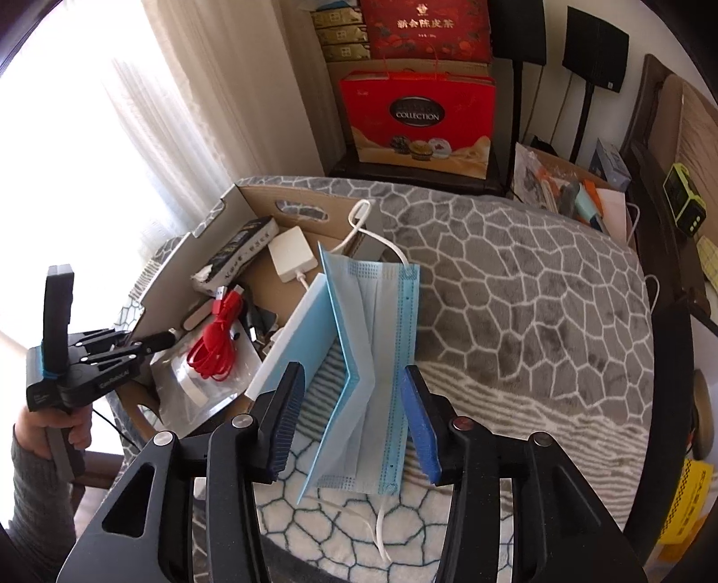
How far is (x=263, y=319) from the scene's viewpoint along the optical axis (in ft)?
0.748

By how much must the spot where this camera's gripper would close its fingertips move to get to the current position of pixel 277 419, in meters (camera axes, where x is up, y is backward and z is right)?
(-0.002, 0.051, -0.025)

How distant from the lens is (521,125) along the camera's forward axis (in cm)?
58.6

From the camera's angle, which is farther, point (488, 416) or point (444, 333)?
point (444, 333)

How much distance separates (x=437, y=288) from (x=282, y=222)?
18.5cm

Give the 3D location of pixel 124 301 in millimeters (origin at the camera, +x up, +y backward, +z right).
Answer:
(-8, -413, -456)

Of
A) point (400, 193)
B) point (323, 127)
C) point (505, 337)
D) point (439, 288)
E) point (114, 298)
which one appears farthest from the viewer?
point (323, 127)

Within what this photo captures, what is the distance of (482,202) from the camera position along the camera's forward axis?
27.4cm

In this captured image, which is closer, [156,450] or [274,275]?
[156,450]

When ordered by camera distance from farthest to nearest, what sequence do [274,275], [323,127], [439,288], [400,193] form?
[323,127] > [400,193] > [274,275] > [439,288]

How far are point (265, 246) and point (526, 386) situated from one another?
0.944ft

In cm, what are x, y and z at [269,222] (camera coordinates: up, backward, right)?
(7.9, -27.3, -8.7)

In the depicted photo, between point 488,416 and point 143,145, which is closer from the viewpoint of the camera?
point 488,416

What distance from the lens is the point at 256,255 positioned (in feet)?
0.888

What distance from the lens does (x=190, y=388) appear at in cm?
19.9

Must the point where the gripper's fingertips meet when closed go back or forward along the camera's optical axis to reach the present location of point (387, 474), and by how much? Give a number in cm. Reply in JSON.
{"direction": "forward", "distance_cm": 2.5}

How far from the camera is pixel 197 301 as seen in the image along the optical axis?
0.907 feet

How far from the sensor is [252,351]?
211 millimetres

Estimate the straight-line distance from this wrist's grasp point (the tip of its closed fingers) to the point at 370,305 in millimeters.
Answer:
57

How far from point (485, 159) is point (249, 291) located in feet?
1.840

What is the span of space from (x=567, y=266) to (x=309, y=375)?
0.264m

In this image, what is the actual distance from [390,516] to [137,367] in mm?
239

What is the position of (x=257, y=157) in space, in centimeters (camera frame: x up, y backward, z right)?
(27.3, -46.5, -18.5)

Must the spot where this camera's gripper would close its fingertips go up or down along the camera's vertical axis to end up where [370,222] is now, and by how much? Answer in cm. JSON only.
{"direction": "up", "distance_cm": 9.5}

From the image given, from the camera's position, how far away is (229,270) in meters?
0.242

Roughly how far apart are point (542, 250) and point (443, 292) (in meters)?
0.123

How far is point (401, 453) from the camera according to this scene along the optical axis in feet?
0.512
